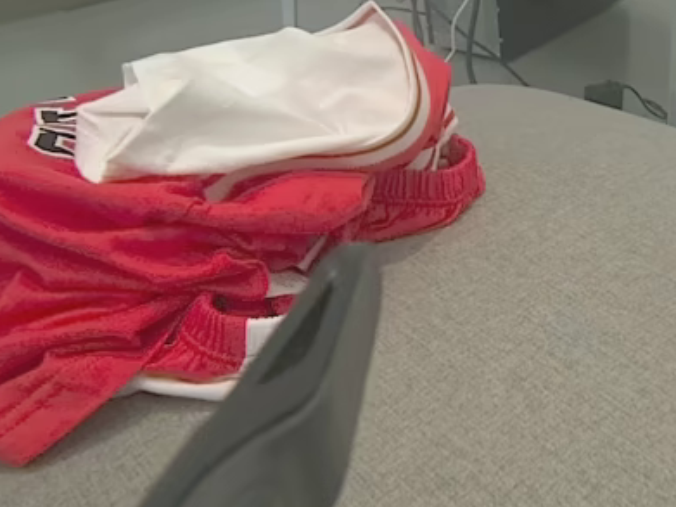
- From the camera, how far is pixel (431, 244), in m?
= 0.394
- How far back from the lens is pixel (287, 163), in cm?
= 34.0
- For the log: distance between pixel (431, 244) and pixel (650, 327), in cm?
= 11.4
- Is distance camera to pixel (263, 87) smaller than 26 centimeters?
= Nope.
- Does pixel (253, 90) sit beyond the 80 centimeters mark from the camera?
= Nope.
